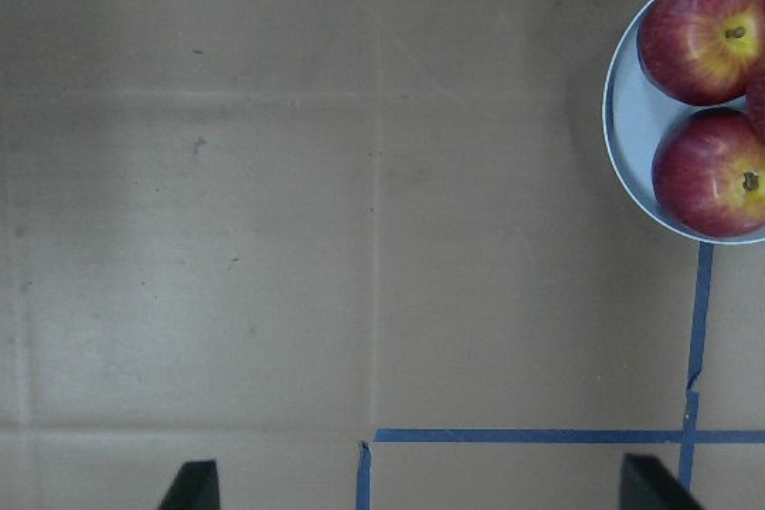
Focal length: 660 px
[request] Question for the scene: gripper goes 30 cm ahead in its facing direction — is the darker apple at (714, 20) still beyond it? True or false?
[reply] false
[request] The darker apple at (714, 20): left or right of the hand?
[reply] right
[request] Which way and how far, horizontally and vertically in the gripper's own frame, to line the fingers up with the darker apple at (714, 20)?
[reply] right: 18.0 cm / up: 15.7 cm
